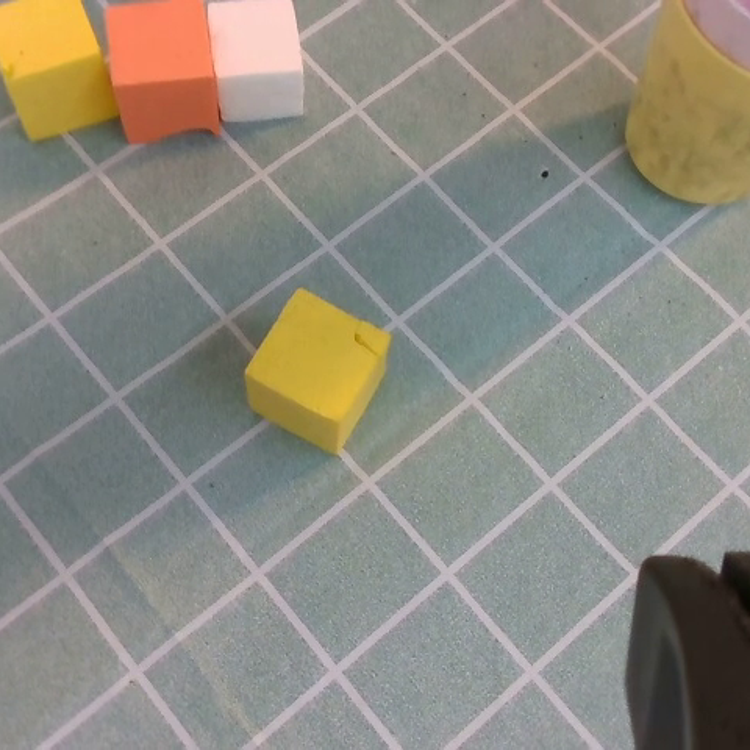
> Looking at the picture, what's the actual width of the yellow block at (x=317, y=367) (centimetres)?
4.2 centimetres
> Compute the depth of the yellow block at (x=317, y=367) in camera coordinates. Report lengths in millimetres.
311 millimetres
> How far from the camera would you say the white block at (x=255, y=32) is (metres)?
0.372 metres
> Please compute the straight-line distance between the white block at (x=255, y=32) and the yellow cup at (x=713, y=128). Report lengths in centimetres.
17.4 centimetres
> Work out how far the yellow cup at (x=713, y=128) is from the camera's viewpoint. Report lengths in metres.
0.333 metres
